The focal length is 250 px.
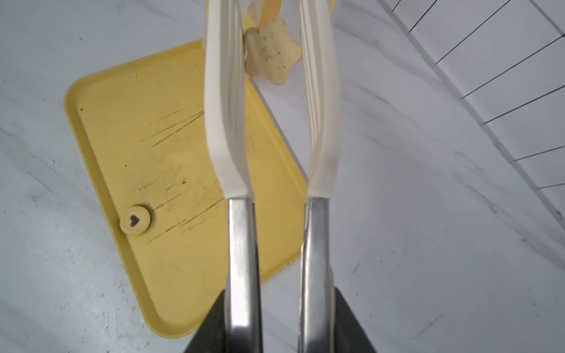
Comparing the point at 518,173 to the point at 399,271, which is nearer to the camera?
the point at 399,271

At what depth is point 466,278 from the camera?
35.9 cm

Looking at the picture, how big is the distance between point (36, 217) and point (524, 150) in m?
0.703

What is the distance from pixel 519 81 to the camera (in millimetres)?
382

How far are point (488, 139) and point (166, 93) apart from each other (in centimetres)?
51.9

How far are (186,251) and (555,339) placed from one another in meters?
0.511

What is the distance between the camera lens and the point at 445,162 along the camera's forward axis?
0.397 meters

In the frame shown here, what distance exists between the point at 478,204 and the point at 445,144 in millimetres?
97

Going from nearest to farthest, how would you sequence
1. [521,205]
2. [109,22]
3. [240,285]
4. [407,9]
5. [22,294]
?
[240,285] < [22,294] < [109,22] < [521,205] < [407,9]

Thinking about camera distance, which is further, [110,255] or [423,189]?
[423,189]

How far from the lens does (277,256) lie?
310 mm

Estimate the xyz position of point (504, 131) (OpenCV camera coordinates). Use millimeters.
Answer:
(388, -74, 437)

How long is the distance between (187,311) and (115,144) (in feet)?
0.652

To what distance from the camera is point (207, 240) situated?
0.298 meters

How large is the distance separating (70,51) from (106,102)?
8.7cm

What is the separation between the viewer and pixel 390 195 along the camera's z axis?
1.194ft

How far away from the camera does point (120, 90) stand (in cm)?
31.5

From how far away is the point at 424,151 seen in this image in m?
0.394

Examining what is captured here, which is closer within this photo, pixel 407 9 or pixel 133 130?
pixel 133 130

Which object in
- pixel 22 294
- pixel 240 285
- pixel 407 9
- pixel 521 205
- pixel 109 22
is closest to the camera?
pixel 240 285

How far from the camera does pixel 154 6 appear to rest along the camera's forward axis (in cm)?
35.6

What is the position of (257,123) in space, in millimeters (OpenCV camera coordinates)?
(-36, -70, 344)

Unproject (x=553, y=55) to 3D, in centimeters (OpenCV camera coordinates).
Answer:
(37.4, -15.7, 33.8)
